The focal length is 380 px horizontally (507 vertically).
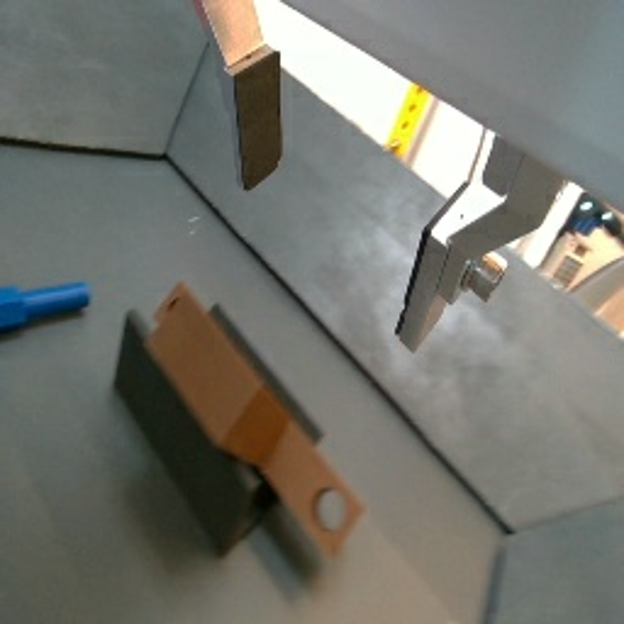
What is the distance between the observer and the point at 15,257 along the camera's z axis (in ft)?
0.98

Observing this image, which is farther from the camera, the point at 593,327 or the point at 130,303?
the point at 593,327

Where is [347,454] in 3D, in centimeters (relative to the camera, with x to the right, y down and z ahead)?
(3.7, 9.0, 32.7)

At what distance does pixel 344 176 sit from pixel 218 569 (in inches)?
15.27

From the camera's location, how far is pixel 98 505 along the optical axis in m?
0.21

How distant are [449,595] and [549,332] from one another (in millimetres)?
244

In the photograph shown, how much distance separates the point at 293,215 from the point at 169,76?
0.25 m

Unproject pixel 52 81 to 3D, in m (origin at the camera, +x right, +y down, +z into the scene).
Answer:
(-0.283, -0.196, 0.423)

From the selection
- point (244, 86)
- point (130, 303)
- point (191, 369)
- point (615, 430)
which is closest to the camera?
point (244, 86)

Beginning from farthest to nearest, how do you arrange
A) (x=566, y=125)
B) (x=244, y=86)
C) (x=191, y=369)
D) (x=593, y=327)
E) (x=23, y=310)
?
(x=593, y=327) > (x=23, y=310) > (x=191, y=369) > (x=244, y=86) > (x=566, y=125)

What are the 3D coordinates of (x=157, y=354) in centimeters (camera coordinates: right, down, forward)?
(-7.6, 1.5, 19.6)

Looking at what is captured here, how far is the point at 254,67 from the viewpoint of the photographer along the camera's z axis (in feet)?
0.44

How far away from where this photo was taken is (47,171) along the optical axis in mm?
396

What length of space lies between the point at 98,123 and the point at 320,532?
45.0 cm

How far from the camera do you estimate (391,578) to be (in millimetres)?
264

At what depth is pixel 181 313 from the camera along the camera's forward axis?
20.0cm

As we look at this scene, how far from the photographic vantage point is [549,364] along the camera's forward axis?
39.3 cm

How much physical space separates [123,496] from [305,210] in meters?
0.34

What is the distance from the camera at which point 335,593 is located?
239 mm

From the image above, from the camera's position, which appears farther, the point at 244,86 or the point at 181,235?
the point at 181,235

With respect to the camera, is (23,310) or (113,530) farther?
(23,310)

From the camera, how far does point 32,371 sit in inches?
9.54

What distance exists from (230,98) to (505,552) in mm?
346
